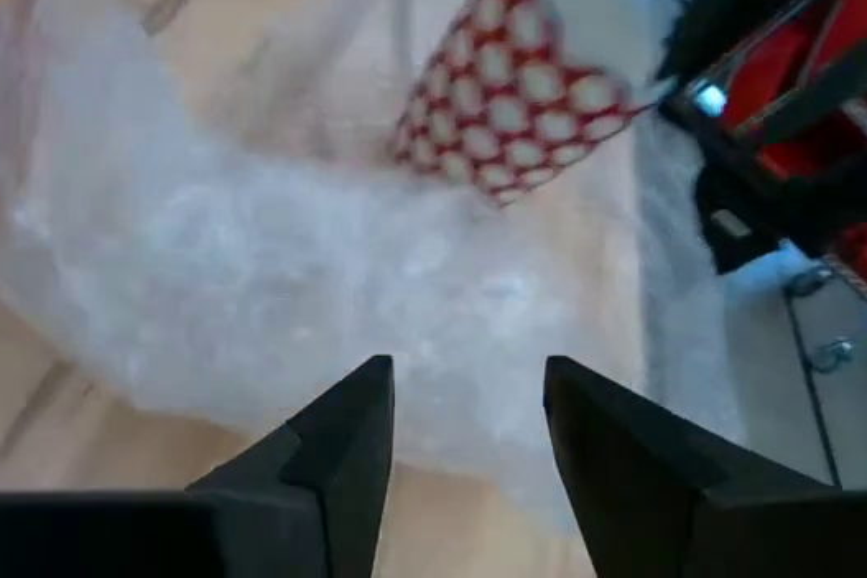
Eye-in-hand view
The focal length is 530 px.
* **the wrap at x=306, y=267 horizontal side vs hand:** Left
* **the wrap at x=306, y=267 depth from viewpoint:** 0.182 m
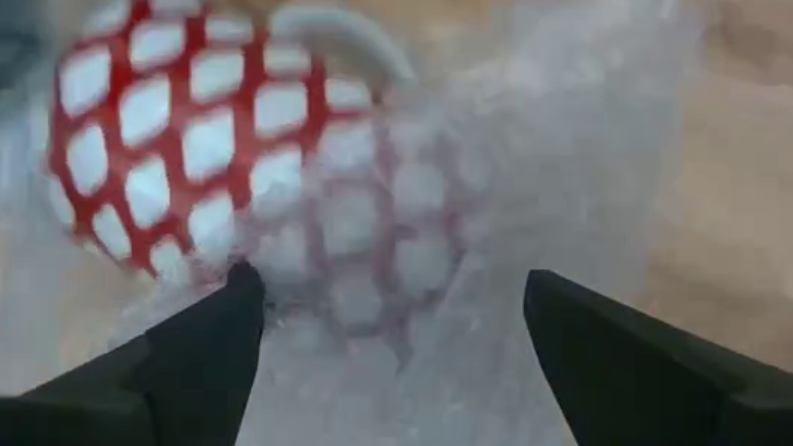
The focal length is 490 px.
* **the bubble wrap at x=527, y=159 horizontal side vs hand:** Right
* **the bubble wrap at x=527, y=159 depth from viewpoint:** 0.171 m
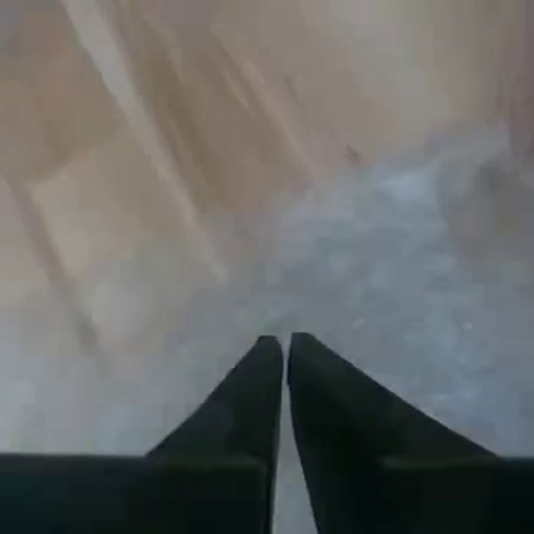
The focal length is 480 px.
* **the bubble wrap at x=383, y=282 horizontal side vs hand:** Right
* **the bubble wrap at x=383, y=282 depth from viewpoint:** 0.149 m
